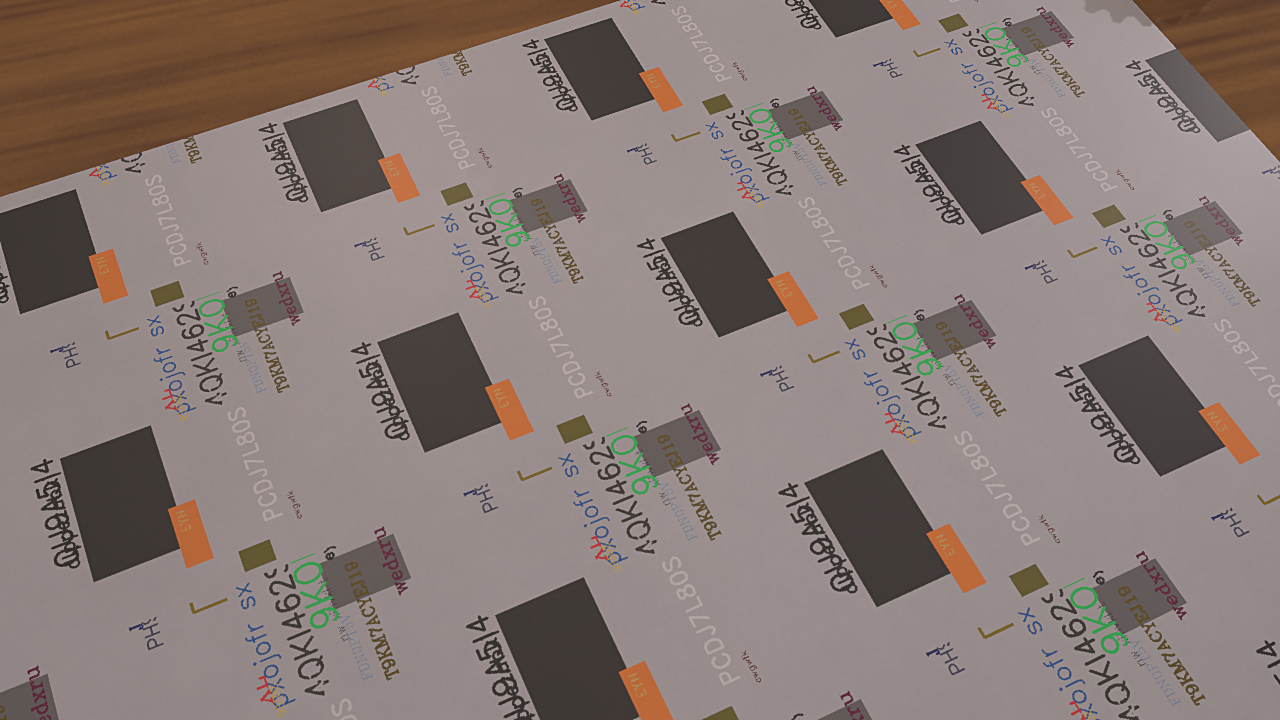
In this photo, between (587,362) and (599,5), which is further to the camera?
(599,5)

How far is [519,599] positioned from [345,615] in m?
0.025

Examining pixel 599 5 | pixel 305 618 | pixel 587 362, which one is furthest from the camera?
pixel 599 5

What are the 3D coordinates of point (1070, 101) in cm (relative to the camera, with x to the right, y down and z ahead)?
(8.1, -4.9, 24.9)

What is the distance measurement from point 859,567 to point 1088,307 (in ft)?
0.211

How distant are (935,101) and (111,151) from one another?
151mm

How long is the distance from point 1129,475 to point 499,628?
101 millimetres

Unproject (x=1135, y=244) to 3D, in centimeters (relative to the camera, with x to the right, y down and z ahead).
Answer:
(8.7, -2.0, 23.2)

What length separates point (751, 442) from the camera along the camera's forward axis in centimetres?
21.0

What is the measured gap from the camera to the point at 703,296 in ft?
0.735

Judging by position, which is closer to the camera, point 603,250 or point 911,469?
point 911,469

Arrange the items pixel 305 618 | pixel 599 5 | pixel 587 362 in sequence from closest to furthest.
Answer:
pixel 305 618 → pixel 587 362 → pixel 599 5

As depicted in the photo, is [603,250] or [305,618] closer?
[305,618]

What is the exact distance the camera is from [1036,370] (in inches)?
8.59

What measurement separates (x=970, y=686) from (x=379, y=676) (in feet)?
0.278

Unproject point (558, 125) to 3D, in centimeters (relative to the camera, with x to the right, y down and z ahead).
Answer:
(-1.5, -4.3, 24.3)

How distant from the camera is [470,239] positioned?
22.9 centimetres

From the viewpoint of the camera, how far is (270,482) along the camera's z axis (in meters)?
0.204

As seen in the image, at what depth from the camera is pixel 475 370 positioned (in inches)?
8.49

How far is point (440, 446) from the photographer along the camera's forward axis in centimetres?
20.8

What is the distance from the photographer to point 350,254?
22.7 cm

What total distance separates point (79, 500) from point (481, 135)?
0.305ft

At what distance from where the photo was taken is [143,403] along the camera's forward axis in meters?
0.211
